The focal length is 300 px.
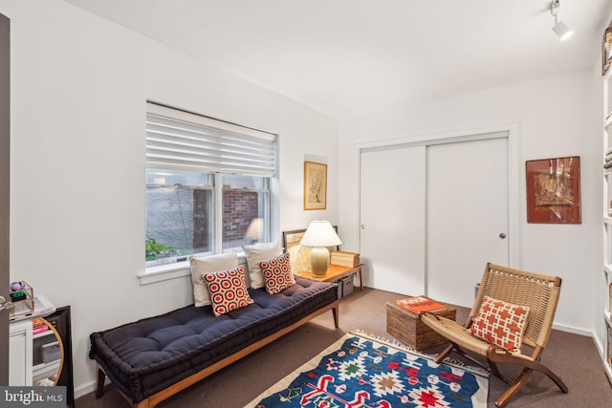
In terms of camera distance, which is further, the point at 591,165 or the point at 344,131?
the point at 344,131

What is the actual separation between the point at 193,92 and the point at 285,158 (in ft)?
4.34

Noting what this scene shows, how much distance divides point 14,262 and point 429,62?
11.2 feet

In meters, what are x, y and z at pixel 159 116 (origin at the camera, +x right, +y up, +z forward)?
(-1.21, 0.72, 2.49)

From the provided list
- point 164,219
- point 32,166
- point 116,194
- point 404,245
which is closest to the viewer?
point 32,166

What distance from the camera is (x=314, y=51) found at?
256cm

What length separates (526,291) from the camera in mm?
2250

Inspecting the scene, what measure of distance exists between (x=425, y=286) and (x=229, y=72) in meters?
3.44

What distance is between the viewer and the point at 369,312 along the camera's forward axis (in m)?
3.44

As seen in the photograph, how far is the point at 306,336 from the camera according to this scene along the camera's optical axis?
2.81 m

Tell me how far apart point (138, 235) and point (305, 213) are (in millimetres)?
2122

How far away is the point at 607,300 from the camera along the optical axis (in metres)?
2.30

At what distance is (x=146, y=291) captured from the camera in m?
2.35

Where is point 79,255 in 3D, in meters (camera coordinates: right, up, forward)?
(-1.49, -0.34, 2.00)

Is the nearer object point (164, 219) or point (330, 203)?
point (164, 219)

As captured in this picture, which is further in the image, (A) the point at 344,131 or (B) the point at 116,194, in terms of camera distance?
(A) the point at 344,131

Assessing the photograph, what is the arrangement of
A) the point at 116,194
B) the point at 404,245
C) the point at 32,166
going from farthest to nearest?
the point at 404,245 > the point at 116,194 > the point at 32,166

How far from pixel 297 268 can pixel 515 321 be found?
227 centimetres

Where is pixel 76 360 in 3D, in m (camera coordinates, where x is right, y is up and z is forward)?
(-1.49, -1.02, 1.97)

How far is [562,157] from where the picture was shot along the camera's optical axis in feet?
9.86

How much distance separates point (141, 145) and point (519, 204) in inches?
146

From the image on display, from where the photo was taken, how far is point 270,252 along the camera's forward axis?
10.3 feet

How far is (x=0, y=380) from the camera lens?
127 centimetres
